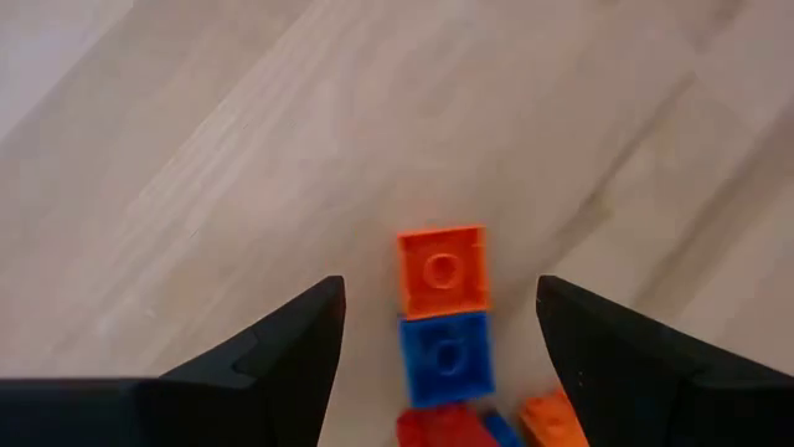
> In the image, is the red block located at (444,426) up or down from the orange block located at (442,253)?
Down.
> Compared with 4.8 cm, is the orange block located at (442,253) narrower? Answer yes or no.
Yes.
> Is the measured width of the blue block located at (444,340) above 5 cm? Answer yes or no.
No.
